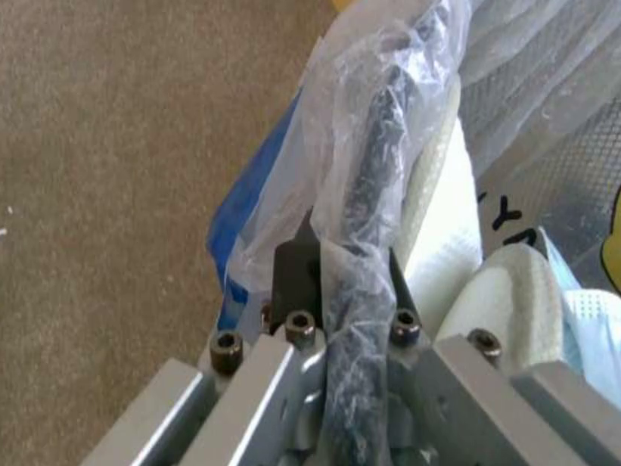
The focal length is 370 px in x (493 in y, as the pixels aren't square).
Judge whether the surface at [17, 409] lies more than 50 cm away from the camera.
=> no
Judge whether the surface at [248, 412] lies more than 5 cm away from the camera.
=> yes
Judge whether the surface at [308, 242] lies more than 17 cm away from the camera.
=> no
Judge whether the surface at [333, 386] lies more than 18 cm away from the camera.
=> no
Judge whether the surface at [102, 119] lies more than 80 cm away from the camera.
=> no
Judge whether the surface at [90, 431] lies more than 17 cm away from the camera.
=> yes
